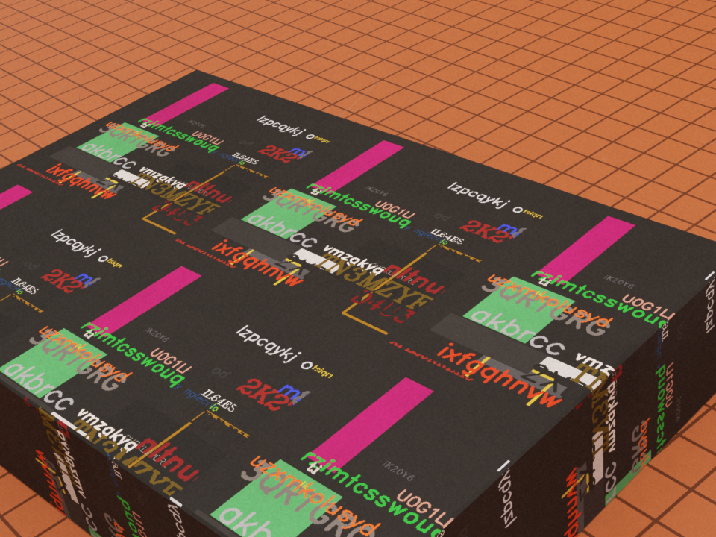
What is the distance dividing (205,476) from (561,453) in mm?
101

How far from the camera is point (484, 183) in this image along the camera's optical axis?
44.3 cm

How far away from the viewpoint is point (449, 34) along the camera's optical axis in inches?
27.13

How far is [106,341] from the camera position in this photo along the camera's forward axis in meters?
0.390

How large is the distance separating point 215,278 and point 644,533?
164 mm

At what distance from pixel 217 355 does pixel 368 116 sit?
0.875ft

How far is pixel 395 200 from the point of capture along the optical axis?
1.447 feet

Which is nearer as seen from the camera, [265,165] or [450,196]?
[450,196]

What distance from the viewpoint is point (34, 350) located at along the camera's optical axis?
0.390 metres

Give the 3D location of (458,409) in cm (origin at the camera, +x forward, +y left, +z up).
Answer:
(34.1, -2.9, -4.0)

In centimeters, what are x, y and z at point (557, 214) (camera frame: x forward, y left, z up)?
(42.0, -7.0, 1.9)

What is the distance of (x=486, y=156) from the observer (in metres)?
0.567

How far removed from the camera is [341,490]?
320 millimetres

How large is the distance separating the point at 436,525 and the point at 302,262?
133mm

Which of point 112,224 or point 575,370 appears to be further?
point 112,224

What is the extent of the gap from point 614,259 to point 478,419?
88 mm

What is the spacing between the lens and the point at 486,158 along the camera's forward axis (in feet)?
1.856

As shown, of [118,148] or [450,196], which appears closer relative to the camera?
[450,196]

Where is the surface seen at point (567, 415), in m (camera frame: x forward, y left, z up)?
(0.336, -0.059, -0.041)

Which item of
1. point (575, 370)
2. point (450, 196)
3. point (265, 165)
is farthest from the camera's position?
point (265, 165)

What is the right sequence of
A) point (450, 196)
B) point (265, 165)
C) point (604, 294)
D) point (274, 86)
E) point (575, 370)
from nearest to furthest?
point (575, 370) < point (604, 294) < point (450, 196) < point (265, 165) < point (274, 86)

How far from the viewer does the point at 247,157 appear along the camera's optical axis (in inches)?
19.00

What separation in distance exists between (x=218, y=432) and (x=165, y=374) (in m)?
0.035
